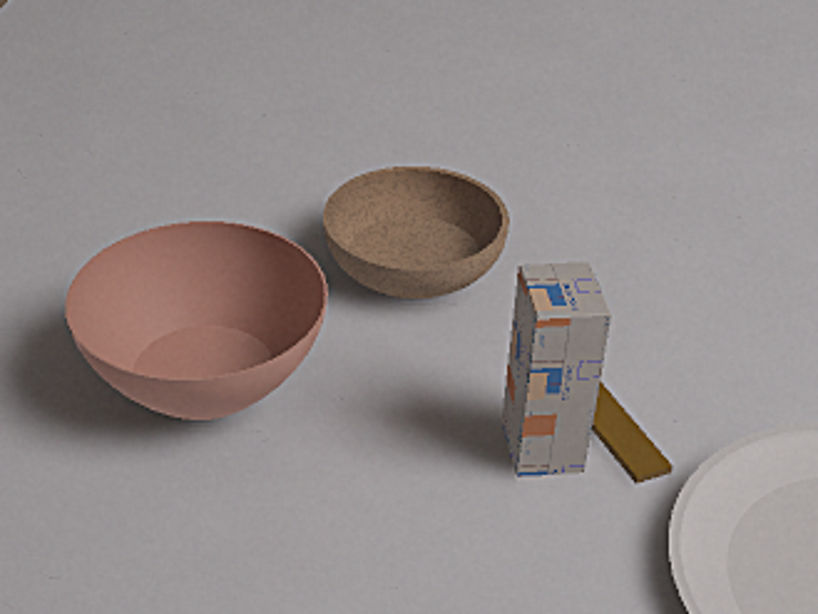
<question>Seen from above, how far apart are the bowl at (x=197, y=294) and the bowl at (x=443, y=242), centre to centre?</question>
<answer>14.6cm</answer>
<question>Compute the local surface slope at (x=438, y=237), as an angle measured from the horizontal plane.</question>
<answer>0 degrees</answer>
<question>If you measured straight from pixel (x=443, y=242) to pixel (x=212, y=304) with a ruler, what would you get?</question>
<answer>14.1cm</answer>
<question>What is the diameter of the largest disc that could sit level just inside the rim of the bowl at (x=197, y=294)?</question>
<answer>12.0cm</answer>
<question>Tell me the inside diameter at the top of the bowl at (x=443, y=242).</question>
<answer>9.3cm</answer>
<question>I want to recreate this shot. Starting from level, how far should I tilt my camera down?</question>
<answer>38 degrees</answer>
